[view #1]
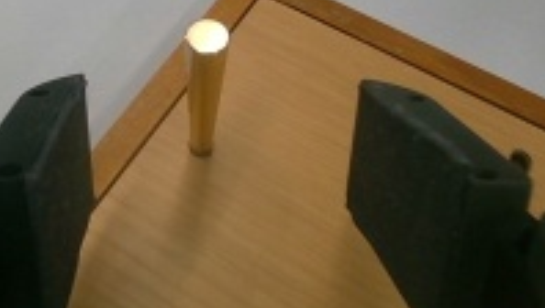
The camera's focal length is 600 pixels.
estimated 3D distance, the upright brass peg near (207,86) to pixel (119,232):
3.6 cm
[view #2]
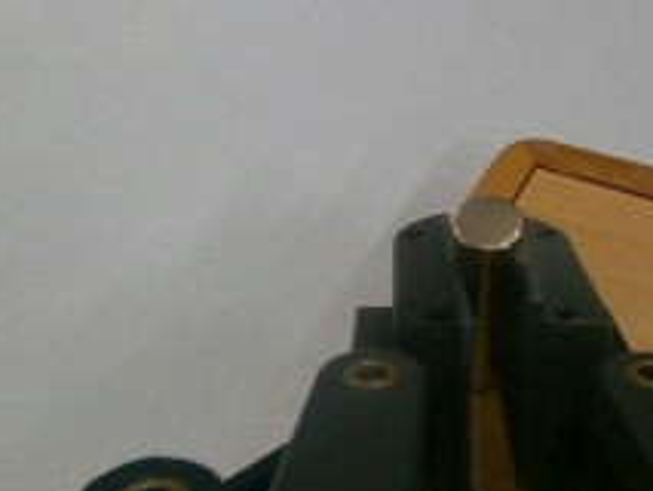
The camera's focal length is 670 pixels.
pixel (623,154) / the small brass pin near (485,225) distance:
10.3 cm
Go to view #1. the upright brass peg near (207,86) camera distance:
11.5 cm
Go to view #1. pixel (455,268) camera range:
8.4 cm
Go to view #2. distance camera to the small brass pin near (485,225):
9.4 cm
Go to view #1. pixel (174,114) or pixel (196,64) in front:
Pixel (196,64)
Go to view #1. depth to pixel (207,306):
11.9 cm
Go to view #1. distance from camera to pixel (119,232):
12.3 cm
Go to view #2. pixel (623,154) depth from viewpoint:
17.5 cm
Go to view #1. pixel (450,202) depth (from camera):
8.3 cm
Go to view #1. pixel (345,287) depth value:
12.7 cm
